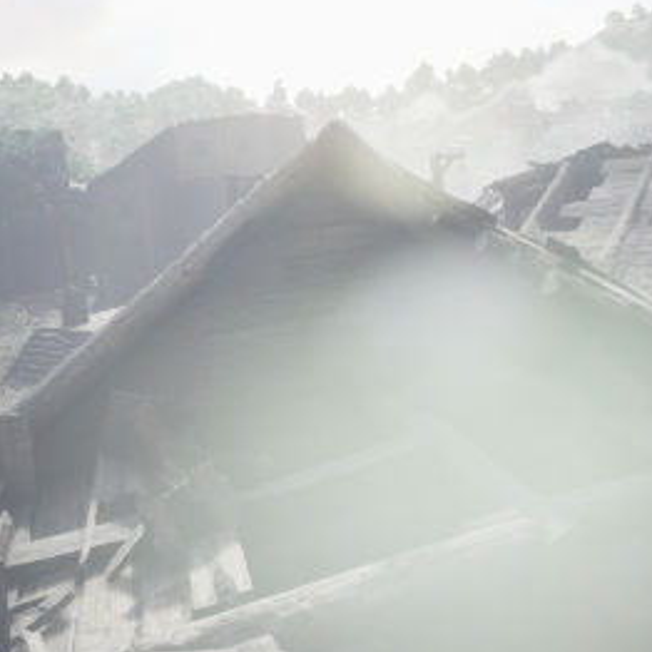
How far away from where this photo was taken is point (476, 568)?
557cm

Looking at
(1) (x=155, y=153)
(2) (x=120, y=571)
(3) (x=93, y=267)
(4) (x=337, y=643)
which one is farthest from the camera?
(3) (x=93, y=267)

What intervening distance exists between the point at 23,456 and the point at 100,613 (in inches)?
104

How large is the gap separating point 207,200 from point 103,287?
745 cm

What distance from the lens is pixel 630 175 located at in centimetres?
1814

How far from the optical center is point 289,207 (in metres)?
9.52

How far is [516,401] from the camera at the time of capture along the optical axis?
29.9 feet

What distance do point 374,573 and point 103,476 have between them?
11.9 ft

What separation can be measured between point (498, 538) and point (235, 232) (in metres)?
4.92

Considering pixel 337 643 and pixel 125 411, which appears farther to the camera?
pixel 125 411

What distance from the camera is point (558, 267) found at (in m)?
6.96

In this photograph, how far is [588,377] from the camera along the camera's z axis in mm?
7798

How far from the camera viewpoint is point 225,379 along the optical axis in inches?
382

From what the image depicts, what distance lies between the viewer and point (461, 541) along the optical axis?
5.66 metres

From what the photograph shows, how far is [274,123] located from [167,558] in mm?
41417

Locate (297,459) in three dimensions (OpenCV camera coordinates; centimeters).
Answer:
(-27, 153, 994)

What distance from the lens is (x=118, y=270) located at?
50.6m

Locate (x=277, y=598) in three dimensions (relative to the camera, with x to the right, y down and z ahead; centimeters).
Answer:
(-26, 168, 538)

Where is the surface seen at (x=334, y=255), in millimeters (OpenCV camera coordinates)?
(151, -910, 9818)

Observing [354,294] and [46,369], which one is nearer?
[354,294]

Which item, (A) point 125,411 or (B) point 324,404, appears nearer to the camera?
(A) point 125,411

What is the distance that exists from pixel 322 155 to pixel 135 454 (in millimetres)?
3835

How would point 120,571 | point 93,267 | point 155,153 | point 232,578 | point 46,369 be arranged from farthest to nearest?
point 93,267
point 155,153
point 46,369
point 120,571
point 232,578
